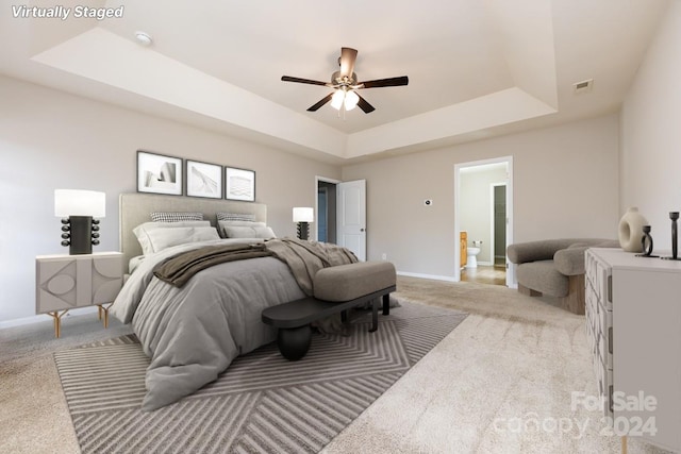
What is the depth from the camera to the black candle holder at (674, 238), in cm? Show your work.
Opposite edges: (672, 211), (672, 260)
Physical span parallel to the image plane: about 21.9 cm
Apparent span = 260 - 211 = 49 px
Focal length: about 280 px
Distance = focal length * physical span / apparent span = 280 * 21.9 / 49 = 125.1 cm
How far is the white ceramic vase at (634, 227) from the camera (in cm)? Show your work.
Opposite edges: (636, 207), (628, 252)
Physical span parallel to the image plane: about 24.7 cm
Apparent span = sqrt((636 - 628)^2 + (252 - 207)^2) = 46 px
Distance = focal length * physical span / apparent span = 280 * 24.7 / 46 = 150.3 cm
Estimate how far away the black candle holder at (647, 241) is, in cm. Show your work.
Opposite edges: (650, 225), (644, 257)
Physical span parallel to the image plane: about 16.0 cm
Apparent span = sqrt((650 - 644)^2 + (257 - 225)^2) = 33 px
Distance = focal length * physical span / apparent span = 280 * 16.0 / 33 = 135.8 cm
